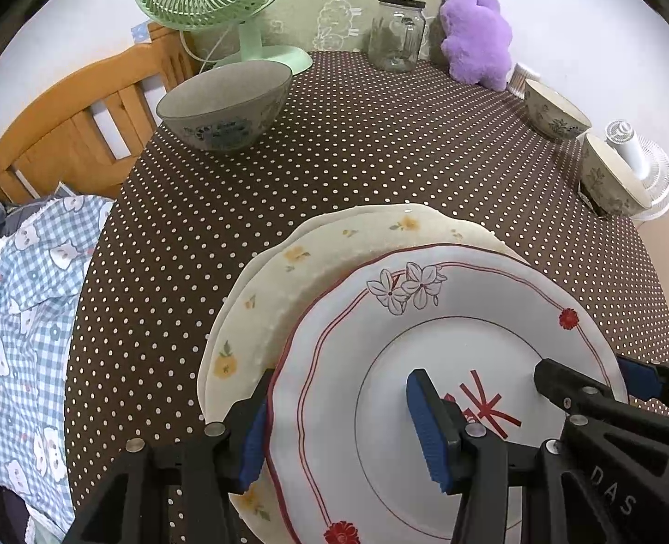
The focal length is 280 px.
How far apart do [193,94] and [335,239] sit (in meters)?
0.229

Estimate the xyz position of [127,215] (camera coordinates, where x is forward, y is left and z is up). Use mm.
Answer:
(212, 194, 58)

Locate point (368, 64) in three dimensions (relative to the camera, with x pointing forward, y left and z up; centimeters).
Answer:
(38.4, -5.2, 35.3)

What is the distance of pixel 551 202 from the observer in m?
0.239

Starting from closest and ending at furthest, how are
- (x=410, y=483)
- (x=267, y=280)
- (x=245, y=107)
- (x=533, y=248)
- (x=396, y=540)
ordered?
(x=396, y=540) → (x=410, y=483) → (x=267, y=280) → (x=245, y=107) → (x=533, y=248)

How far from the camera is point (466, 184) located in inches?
9.29

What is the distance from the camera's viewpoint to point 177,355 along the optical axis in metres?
0.155

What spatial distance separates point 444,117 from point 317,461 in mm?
369

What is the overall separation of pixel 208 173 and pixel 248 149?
4.6cm

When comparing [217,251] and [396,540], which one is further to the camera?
[217,251]

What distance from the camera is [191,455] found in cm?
5.7

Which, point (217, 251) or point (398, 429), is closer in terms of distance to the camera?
point (398, 429)

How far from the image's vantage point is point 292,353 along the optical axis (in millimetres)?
103

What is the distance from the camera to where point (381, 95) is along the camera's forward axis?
317 millimetres

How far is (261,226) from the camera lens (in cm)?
20.4

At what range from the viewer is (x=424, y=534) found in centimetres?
7.3

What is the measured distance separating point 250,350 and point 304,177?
0.524ft

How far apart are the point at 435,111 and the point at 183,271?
0.332 metres

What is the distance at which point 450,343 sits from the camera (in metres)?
0.129

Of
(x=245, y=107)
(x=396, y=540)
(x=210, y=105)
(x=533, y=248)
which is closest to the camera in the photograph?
(x=396, y=540)

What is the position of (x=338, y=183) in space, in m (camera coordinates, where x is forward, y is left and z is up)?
(0.227, -0.003, 0.073)

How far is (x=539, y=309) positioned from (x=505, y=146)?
259mm

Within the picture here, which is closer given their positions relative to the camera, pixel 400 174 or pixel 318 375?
pixel 318 375
